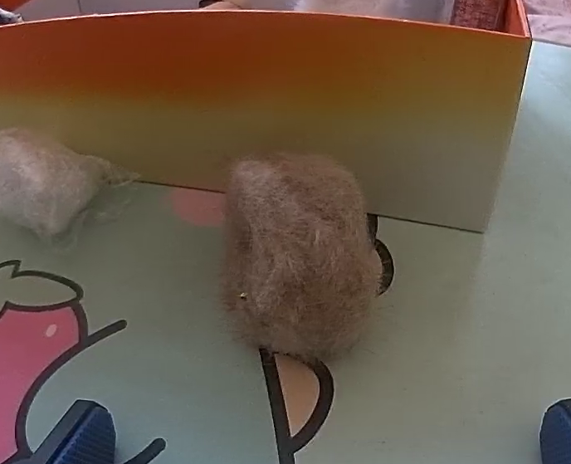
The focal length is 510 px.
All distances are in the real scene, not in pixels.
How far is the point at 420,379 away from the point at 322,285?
0.037m

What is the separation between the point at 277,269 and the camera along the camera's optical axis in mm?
111

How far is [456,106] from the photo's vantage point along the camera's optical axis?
12.7 cm

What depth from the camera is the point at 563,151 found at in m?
0.189

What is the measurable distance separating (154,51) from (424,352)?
0.113m

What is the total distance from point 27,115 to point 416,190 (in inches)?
5.69

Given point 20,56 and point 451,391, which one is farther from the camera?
point 20,56

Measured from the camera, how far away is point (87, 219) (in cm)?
17.5

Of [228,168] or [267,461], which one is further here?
[228,168]

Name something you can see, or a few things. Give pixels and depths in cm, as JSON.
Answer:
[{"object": "brown fluffy ball", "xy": [299, 268], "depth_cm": 11.0}, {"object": "mint cartoon table", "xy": [560, 293], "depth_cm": 13.7}, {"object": "orange-to-yellow box", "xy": [228, 110], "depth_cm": 14.9}, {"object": "whitish fluffy ball", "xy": [37, 185], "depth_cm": 14.6}]

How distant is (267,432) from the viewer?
11.4 cm

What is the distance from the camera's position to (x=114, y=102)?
0.520 ft

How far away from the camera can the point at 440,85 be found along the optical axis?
4.88 inches

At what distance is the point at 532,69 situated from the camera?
0.246m

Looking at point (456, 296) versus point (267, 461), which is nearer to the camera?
point (267, 461)

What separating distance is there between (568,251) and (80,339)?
154 millimetres

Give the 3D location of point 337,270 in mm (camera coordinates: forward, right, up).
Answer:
(113, 11, -8)

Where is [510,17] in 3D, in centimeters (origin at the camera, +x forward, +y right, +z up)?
(14.0, 7.0, 6.9)
